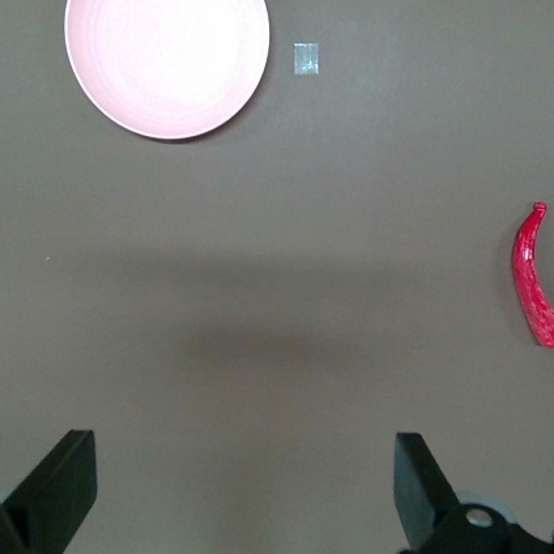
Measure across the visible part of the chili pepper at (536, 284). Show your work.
Physical size ≈ 14.2 cm
Opposite edges: (526, 219), (547, 347)
Size in pixels = √((547 - 526)² + (347 - 219)²) = 130 px
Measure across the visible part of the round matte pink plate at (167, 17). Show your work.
Physical size ≈ 19.4 cm
Opposite edges: (65, 35), (268, 35)
Size in pixels = 268 - 65 = 203 px
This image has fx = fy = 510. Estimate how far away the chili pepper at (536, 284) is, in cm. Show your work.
Distance from the camera = focal length × physical size / size in pixels = 510 × 14.2 / 130 = 55.7 cm
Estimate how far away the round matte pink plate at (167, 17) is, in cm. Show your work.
Distance from the camera = focal length × physical size / size in pixels = 510 × 19.4 / 203 = 48.7 cm
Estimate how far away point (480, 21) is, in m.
0.50
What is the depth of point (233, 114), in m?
0.50
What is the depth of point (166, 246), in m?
0.55
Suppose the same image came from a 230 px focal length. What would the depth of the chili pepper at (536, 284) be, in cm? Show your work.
Distance from the camera = focal length × physical size / size in pixels = 230 × 14.2 / 130 = 25.1 cm
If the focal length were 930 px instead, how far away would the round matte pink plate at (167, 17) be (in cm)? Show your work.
Distance from the camera = focal length × physical size / size in pixels = 930 × 19.4 / 203 = 88.9 cm
